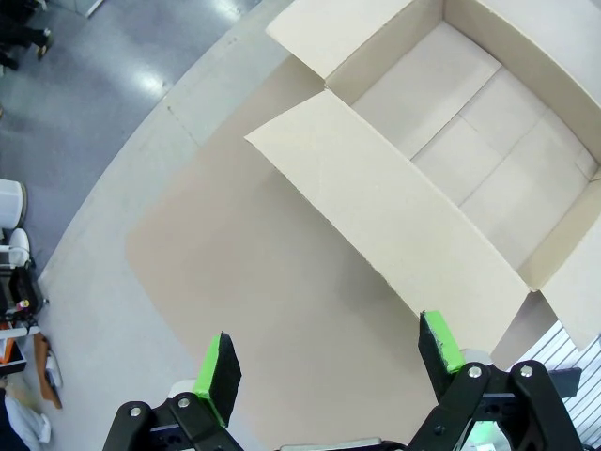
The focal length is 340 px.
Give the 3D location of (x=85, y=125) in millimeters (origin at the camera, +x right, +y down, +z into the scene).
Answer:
(-1482, -728, 1972)

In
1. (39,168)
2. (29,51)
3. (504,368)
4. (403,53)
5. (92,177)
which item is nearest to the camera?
(504,368)

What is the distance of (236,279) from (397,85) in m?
0.39

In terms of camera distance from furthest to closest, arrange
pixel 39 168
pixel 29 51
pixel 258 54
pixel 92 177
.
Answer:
pixel 29 51, pixel 39 168, pixel 92 177, pixel 258 54

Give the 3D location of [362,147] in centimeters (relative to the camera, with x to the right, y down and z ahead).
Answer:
(7.2, -9.2, 37.0)

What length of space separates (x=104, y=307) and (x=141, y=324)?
328 millimetres

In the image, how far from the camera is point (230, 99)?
5.218ft

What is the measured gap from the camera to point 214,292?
0.54 meters

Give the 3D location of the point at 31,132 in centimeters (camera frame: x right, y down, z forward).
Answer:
(-236.8, -86.0, 226.2)

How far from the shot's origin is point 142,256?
594 mm

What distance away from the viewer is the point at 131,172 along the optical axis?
5.852 feet

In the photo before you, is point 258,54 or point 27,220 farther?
point 27,220

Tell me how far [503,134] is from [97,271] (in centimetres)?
214.4

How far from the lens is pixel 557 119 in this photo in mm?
393

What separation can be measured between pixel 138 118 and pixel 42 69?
1834 mm

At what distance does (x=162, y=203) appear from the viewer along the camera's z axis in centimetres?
58.4

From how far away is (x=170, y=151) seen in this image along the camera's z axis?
5.563 feet

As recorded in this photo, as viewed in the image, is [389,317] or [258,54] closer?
[389,317]

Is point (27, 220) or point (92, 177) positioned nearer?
point (92, 177)

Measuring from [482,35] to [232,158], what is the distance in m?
0.45

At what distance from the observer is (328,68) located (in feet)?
1.28

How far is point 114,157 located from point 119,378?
1.37m

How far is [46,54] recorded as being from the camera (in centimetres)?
236.0
